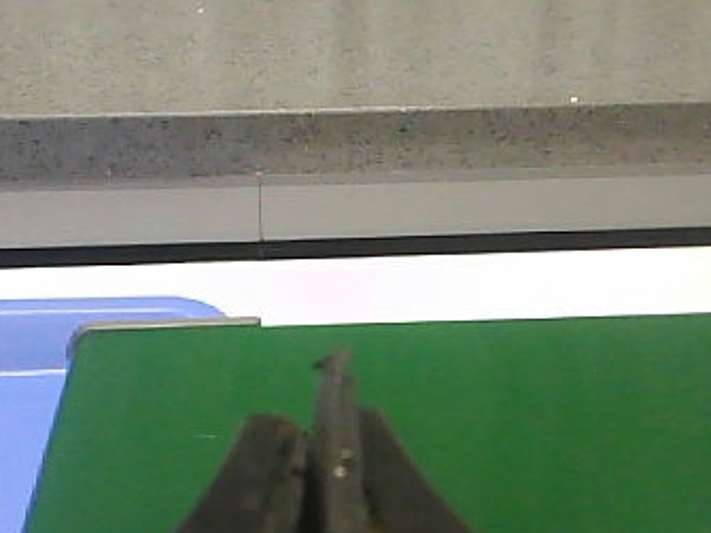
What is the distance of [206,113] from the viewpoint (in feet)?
1.85

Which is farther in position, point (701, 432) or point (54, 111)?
point (54, 111)

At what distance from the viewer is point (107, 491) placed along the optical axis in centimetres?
35.1

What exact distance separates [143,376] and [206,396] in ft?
0.09

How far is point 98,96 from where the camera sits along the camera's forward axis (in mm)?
583

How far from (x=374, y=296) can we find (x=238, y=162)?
107 millimetres

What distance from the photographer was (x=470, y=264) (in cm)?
61.5

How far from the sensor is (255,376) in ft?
1.33

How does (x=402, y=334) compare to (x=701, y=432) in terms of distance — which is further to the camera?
(x=402, y=334)

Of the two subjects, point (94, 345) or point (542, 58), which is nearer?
point (94, 345)

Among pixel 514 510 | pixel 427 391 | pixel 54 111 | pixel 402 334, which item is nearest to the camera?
pixel 514 510

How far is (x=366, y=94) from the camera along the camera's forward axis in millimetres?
594

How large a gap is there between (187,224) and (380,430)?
1.651 feet

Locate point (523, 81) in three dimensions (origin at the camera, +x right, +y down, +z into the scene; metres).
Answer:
(0.099, -0.110, 0.620)

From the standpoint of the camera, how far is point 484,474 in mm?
361

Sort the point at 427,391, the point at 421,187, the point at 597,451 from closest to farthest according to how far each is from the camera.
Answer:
the point at 597,451 < the point at 427,391 < the point at 421,187

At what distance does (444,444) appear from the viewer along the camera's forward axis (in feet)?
1.23

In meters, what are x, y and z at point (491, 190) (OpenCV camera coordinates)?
(0.078, -0.044, 0.603)

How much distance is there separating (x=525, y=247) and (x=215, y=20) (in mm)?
265

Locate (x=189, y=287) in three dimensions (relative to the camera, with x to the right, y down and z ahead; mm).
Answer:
(-95, 12, 591)

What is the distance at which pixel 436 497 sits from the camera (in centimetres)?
9.5

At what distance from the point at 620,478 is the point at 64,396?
0.673 feet
